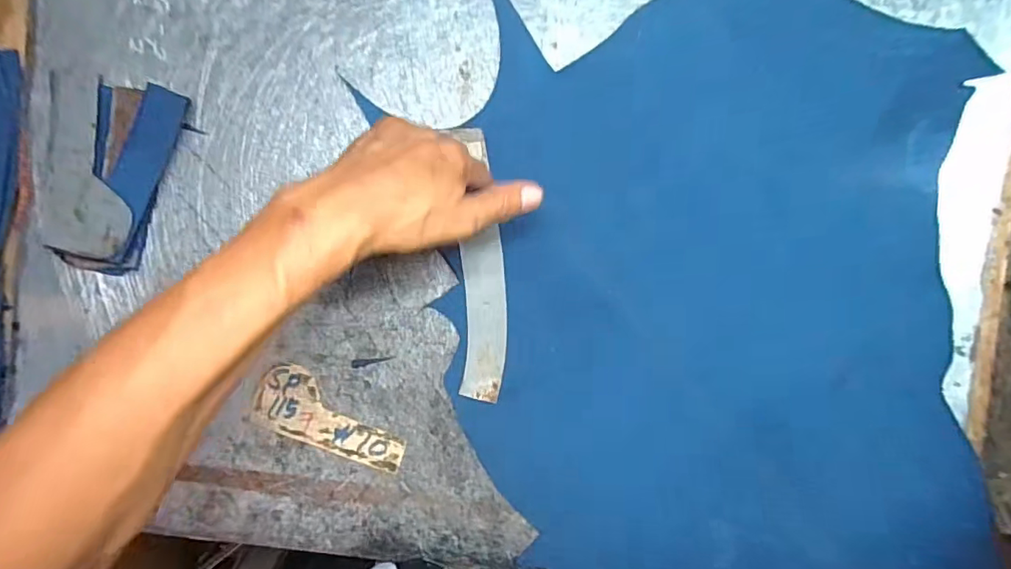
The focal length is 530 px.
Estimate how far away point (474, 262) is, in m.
0.416
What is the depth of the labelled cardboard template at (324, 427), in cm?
43.5
